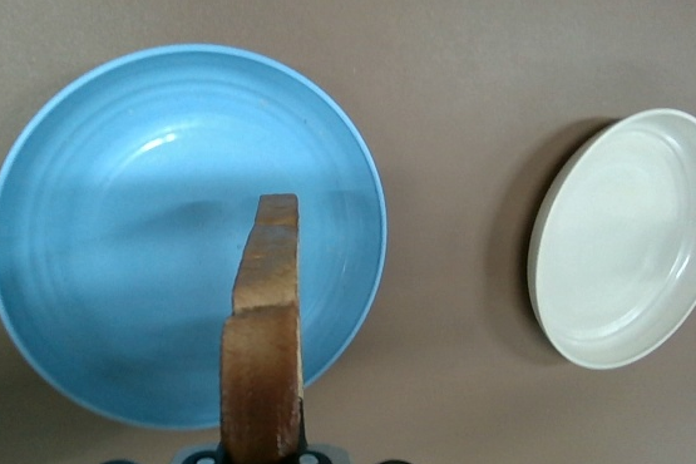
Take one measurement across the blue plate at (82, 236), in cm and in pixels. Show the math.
Actual size ≈ 19.9 cm
Edges: (0, 316), (367, 152)
Apparent size = √((367 − 0)² + (316 − 152)²) = 402 px
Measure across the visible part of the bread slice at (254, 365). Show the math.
Actual size ≈ 1.9 cm
Edges: (221, 365), (301, 365)
Apparent size = 301 − 221 = 80 px
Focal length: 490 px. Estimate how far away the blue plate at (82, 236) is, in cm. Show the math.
Depth = focal length × actual size ÷ apparent size = 490 × 19.9 ÷ 402 = 24.3 cm
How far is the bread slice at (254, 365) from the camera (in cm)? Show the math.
Depth = focal length × actual size ÷ apparent size = 490 × 1.9 ÷ 80 = 11.6 cm
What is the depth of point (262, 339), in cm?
11.5
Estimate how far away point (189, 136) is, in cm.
25.1
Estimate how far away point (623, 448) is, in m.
0.463
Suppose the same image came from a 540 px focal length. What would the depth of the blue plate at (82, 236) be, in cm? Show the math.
Depth = focal length × actual size ÷ apparent size = 540 × 19.9 ÷ 402 = 26.7 cm
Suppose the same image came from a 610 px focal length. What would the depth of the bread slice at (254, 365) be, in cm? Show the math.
Depth = focal length × actual size ÷ apparent size = 610 × 1.9 ÷ 80 = 14.5 cm
